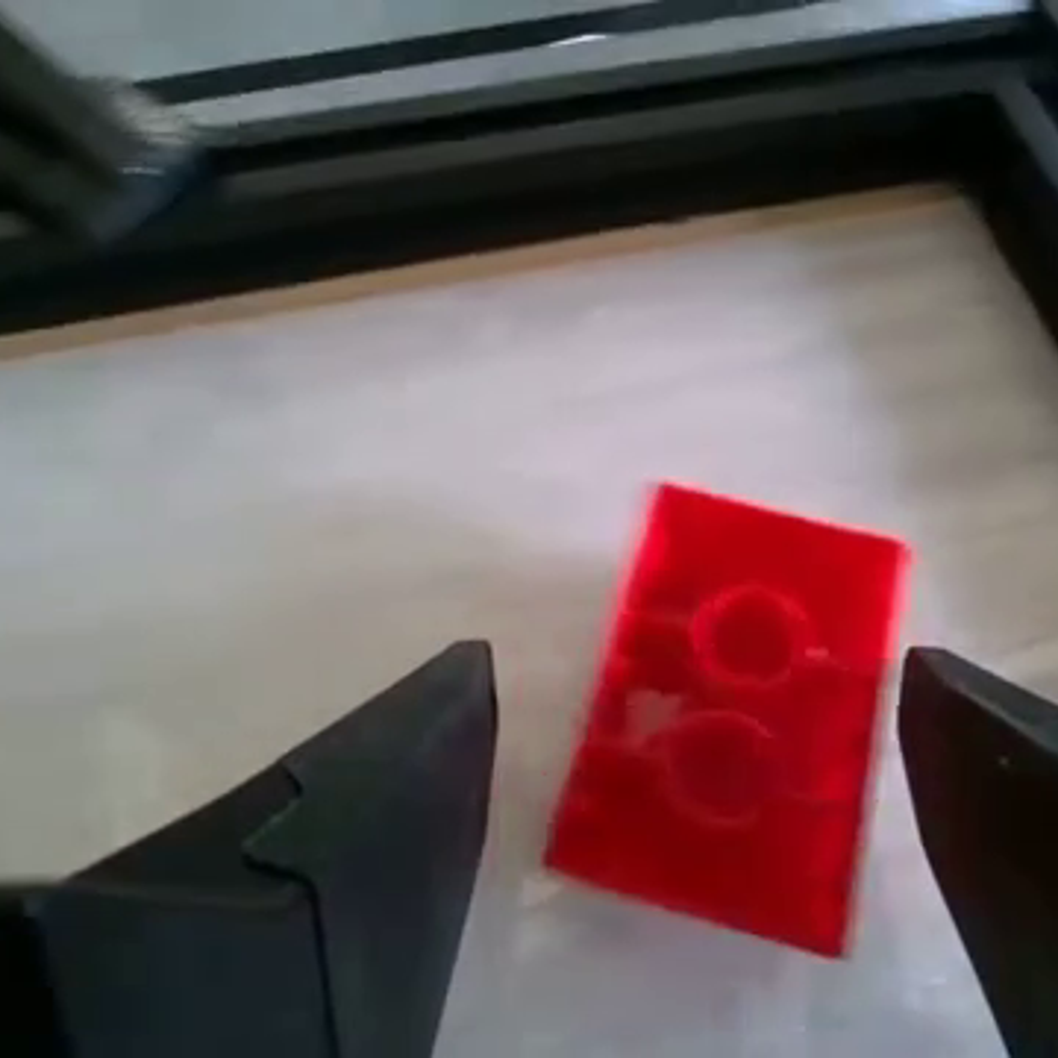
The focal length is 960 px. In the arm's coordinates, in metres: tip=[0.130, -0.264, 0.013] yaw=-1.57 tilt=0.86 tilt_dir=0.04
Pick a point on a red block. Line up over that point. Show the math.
Red block: pixel (727, 715)
Going straight down, the gripper lands at: (700, 706)
Error right in the image: about 0.003 m
Error up in the image: about -0.001 m
Image right, in the arm's axes = (cos(yaw), sin(yaw)) = (cos(-1.57), sin(-1.57)) = (0.001, -1.000)
Image up, in the arm's axes = (-sin(yaw), cos(yaw)) = (1.000, 0.001)
Move = error right * image right + error up * image up = 0.003 * (0.001, -1.000) + (-0.001) * (1.000, 0.001) = (-0.001, -0.003) m
New position = tip + move = (0.130, -0.264) + (-0.001, -0.003) = (0.129, -0.267) m
Length of the move = sqrt((-0.001)^2 + (-0.003)^2) = 0.003 m
Lined up before moving (within 0.02 m)? 0.003 < 0.02, so yes
